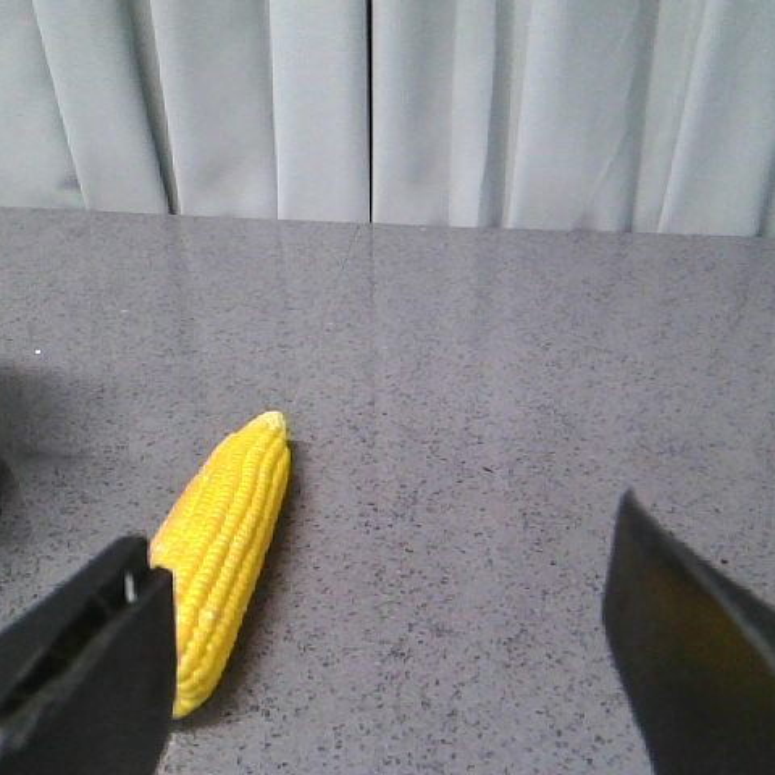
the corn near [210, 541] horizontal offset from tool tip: 7cm to the left
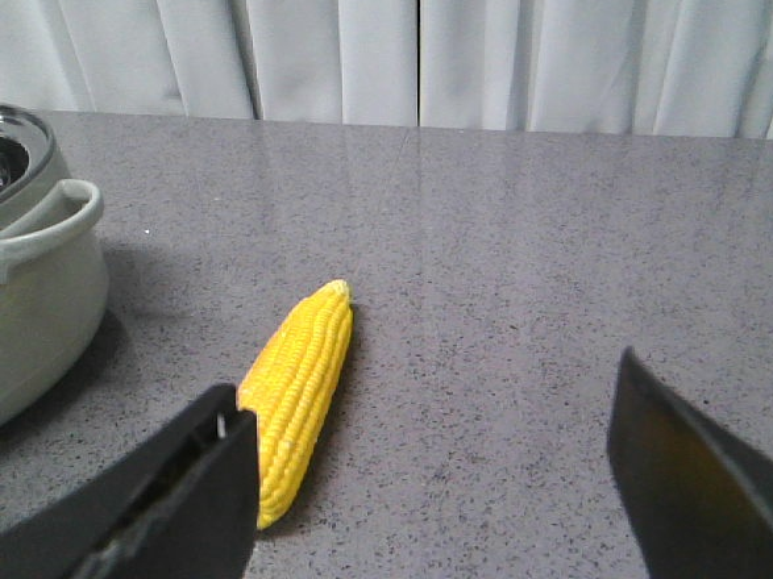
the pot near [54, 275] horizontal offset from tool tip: 21cm to the left
